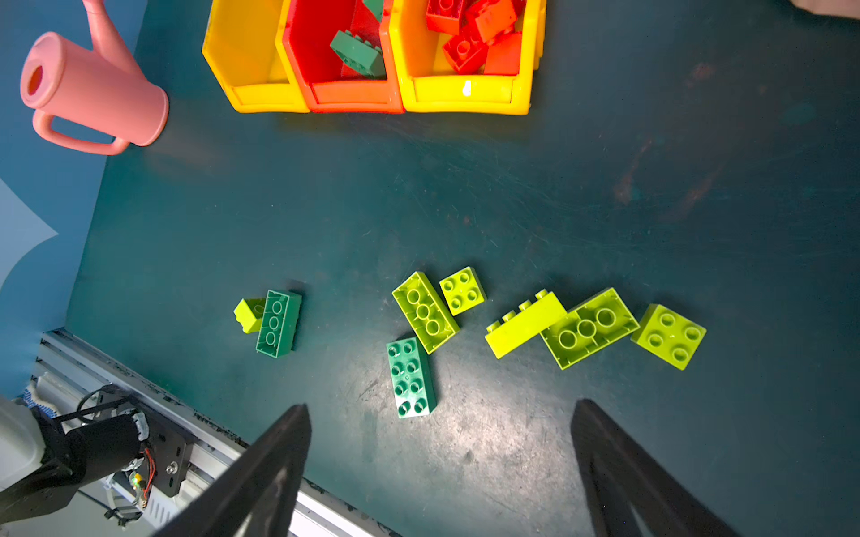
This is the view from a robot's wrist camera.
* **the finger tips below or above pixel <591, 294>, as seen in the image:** below
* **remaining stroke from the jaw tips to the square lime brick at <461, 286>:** 173 mm
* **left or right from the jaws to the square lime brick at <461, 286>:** right
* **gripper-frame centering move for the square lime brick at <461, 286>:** right 25 mm / down 54 mm
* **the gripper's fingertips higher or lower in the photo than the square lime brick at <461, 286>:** lower
